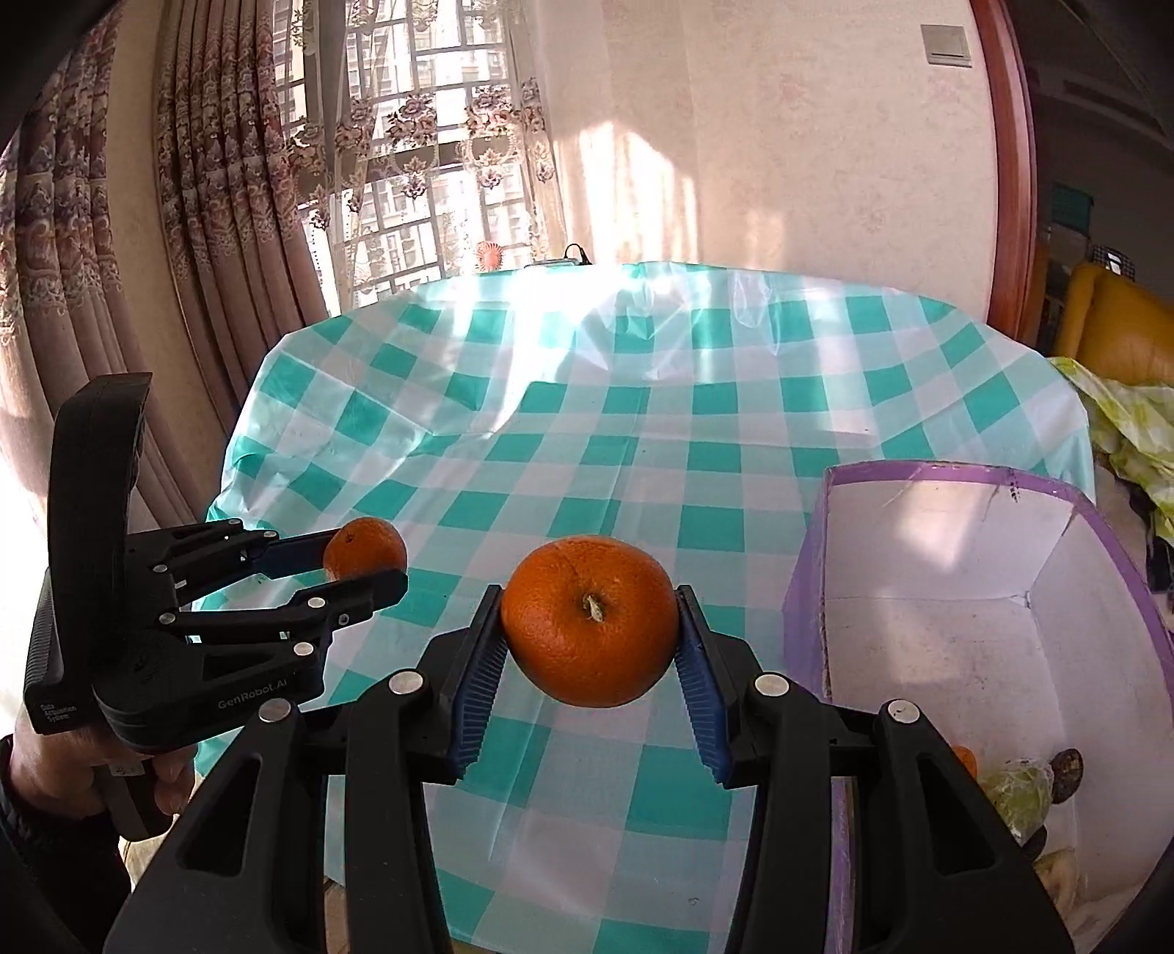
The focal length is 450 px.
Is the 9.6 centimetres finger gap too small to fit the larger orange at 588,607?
No
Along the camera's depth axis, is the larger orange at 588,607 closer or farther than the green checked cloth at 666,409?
Closer
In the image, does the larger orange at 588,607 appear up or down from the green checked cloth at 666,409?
Down
